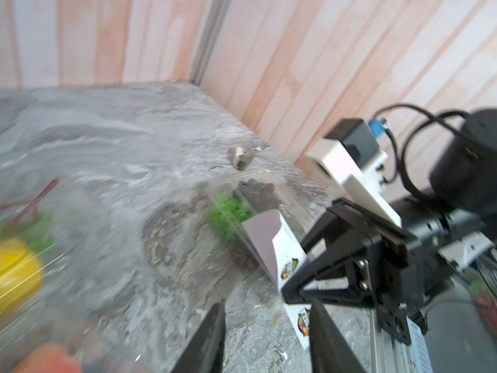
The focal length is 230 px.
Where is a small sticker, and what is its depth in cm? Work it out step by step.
Pixel: (289, 269)
Endpoints: (283, 279), (296, 258)
Span in the image = √((296 − 283)² + (279 − 258)²) = 25 px
Real span ≈ 2.0 cm
Distance = focal length × real span ÷ span in the image = 230 × 2.0 ÷ 25 = 18.4 cm
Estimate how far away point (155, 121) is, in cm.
49.7
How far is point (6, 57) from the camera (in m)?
0.354
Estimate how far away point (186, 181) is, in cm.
41.9
